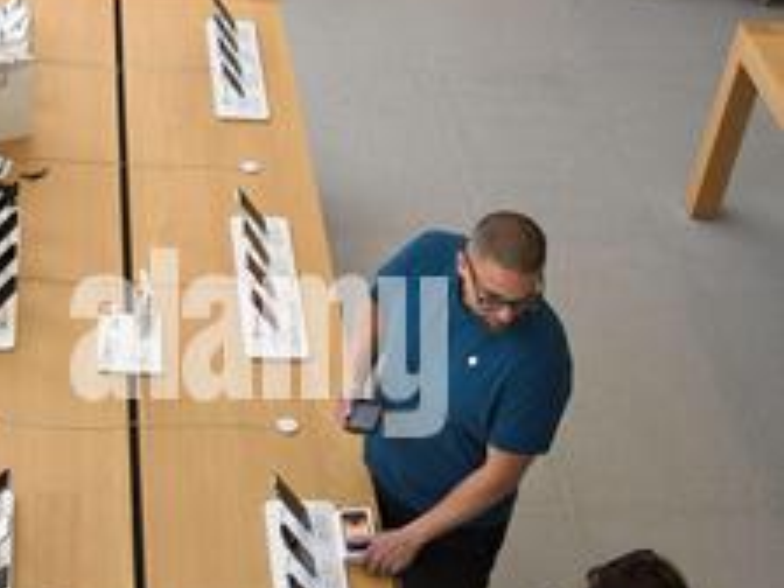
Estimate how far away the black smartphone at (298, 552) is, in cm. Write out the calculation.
Opposite edges: (279, 527), (317, 573)
Actual span across the line of sight ≈ 12.1 cm
Apparent span = √((317 − 279)² + (573 − 527)²) = 60 px
Focal length ≈ 1790 px
Distance from the camera = focal length × actual span / apparent span = 1790 × 12.1 / 60 = 361.0 cm
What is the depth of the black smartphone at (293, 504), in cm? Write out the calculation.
Opposite edges: (274, 481), (313, 526)
Actual span across the line of sight ≈ 12.2 cm
Apparent span = √((313 − 274)² + (526 − 481)²) = 60 px
Distance from the camera = focal length × actual span / apparent span = 1790 × 12.2 / 60 = 364.0 cm
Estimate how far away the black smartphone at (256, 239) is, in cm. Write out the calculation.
Opposite edges: (244, 218), (268, 265)
Actual span across the line of sight ≈ 12.7 cm
Apparent span = √((268 − 244)² + (265 − 218)²) = 53 px
Distance from the camera = focal length × actual span / apparent span = 1790 × 12.7 / 53 = 428.9 cm
